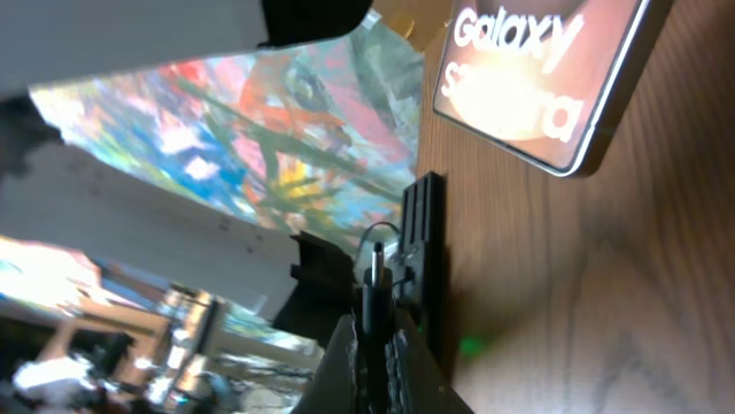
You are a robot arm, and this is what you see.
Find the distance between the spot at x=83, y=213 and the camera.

I'd say 22.9 cm.

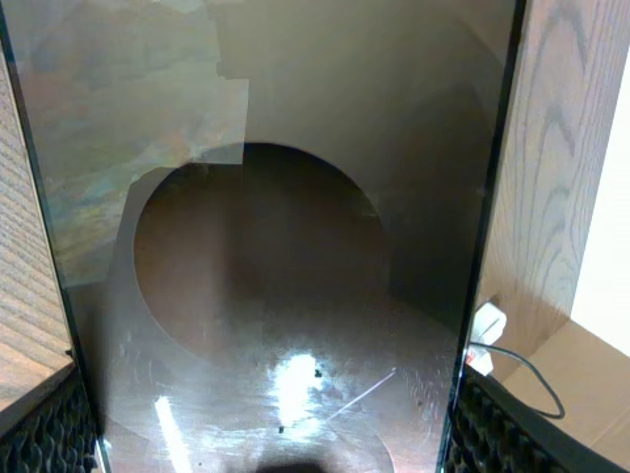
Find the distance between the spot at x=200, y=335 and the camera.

I'd say 8.2 cm.

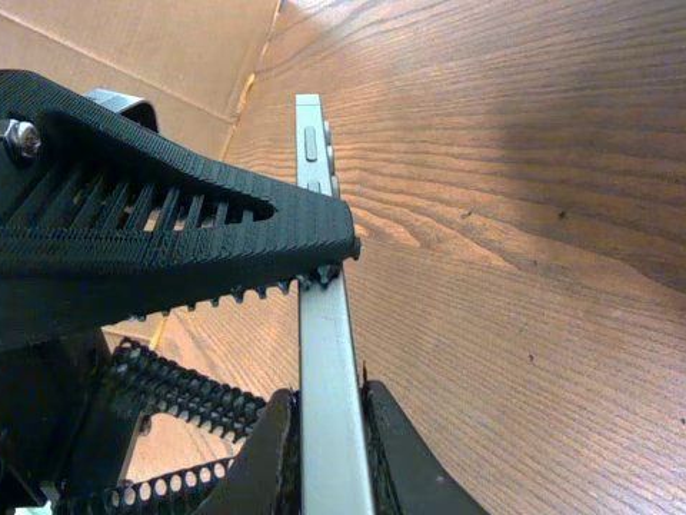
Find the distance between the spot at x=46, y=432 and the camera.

I'd say 12.4 cm.

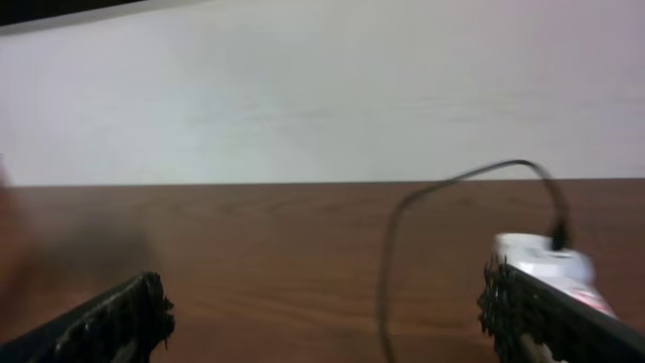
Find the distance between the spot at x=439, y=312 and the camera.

I'd say 33.8 cm.

